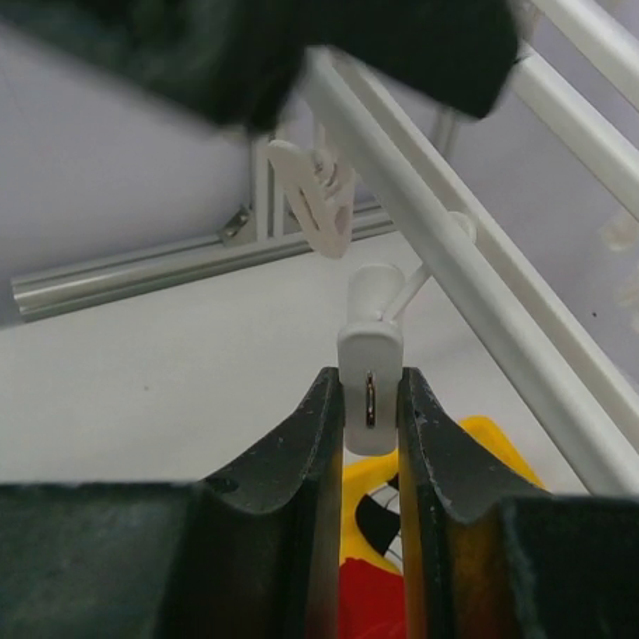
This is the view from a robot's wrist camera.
Input: you're the gripper. is the striped sock at (386, 520) less than 50 cm from your fingertips? Answer yes or no.
Output: Yes
